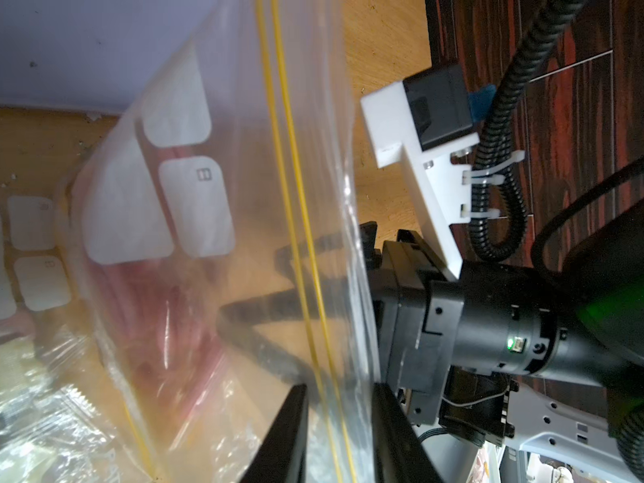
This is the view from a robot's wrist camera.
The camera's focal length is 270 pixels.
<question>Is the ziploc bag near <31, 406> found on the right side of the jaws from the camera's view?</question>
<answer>no</answer>
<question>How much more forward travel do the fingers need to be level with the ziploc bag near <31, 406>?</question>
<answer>approx. 1.0 inches</answer>
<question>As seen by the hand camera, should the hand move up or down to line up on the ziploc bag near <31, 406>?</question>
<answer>down</answer>
